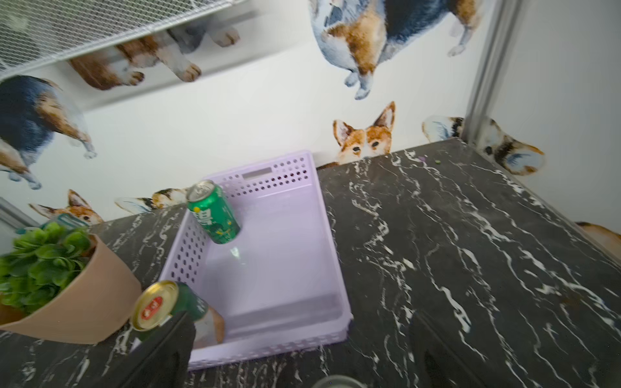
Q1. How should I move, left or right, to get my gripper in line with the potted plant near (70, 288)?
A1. Left.

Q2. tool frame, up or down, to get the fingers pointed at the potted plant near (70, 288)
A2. Shift down.

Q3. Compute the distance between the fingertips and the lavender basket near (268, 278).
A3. 291 millimetres from the fingertips.

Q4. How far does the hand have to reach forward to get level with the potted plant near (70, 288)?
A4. Something like 152 millimetres.

